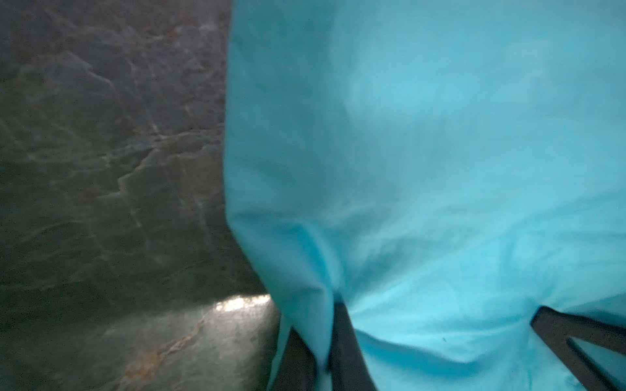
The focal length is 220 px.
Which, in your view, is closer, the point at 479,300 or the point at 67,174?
the point at 67,174

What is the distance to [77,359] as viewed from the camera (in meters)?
0.087

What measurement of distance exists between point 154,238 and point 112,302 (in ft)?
0.095

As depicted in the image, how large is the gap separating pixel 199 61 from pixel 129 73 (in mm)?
22

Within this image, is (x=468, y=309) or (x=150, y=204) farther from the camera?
(x=468, y=309)

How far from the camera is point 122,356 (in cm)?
9.1

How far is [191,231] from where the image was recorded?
0.088 m

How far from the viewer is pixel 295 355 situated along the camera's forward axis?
0.067m

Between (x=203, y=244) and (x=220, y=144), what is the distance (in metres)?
0.039

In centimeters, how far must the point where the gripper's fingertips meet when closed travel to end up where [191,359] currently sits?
6.1

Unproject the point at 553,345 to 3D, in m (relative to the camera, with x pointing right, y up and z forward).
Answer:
(0.130, -0.078, 0.119)

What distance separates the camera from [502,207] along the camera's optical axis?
0.085m

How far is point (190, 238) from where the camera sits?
0.088 meters

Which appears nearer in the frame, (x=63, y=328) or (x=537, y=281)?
(x=63, y=328)

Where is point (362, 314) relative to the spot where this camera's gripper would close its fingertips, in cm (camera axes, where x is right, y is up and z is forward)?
(2.1, -0.2, 0.6)

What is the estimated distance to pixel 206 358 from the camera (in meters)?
0.102

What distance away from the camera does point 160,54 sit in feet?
0.239

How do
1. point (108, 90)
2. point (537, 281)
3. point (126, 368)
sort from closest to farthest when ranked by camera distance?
point (108, 90) < point (126, 368) < point (537, 281)

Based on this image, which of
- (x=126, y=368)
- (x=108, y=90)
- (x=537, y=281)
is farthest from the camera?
(x=537, y=281)

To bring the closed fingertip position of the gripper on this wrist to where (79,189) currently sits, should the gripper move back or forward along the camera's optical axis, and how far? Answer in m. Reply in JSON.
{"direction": "back", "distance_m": 0.020}

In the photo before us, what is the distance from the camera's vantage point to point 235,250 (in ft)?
0.310

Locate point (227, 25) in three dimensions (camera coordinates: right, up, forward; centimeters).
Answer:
(-3.0, 5.4, 7.6)

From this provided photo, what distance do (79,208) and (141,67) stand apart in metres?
0.050

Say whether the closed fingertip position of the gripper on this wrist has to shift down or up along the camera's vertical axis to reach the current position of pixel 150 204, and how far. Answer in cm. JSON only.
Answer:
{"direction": "up", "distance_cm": 4.6}

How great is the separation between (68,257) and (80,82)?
0.187 feet

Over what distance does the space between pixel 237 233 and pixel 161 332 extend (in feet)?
0.174

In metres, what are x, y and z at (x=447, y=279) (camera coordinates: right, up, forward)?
(0.058, -0.036, 0.097)
